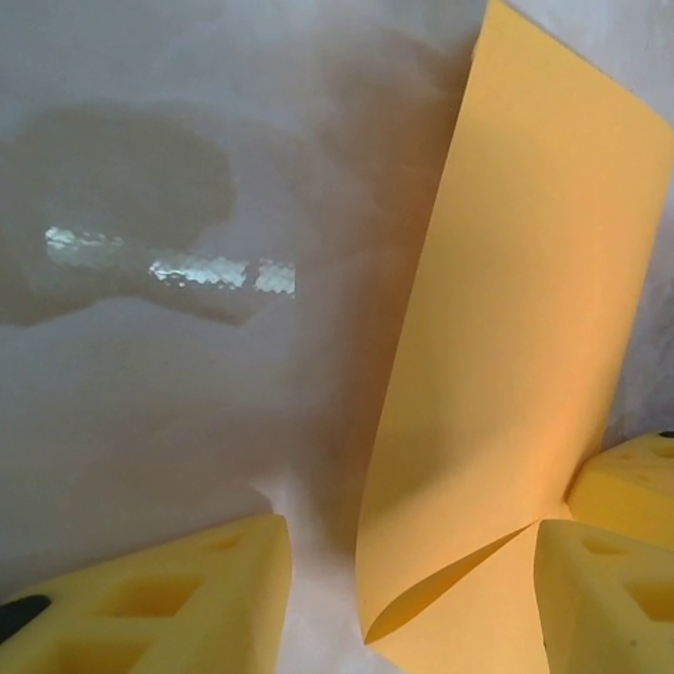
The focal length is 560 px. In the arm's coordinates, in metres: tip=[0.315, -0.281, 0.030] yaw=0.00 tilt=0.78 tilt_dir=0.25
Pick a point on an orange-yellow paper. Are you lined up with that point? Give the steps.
Orange-yellow paper: pixel (553, 186)
Where the gripper would land if it went straight down: (360, 508)
Offset right in the image ≈ 0.051 m
Offset up in the image ≈ 0.058 m
Image right, in the arm's axes = (cos(yaw), sin(yaw)) = (cos(0.00), sin(0.00)) = (1.000, 0.000)
Image up, in the arm's axes = (-sin(yaw), cos(yaw)) = (0.000, 1.000)
Move = offset right * image right + offset up * image up = 0.051 * (1.000, 0.000) + 0.058 * (0.000, 1.000) = (0.051, 0.058) m
Target = tip + move = (0.315, -0.281) + (0.051, 0.058) = (0.366, -0.223) m
Length of the move = sqrt(0.051^2 + 0.058^2) = 0.077 m
Lined up (within 0.02 m)? 0.077 >= 0.02, so no
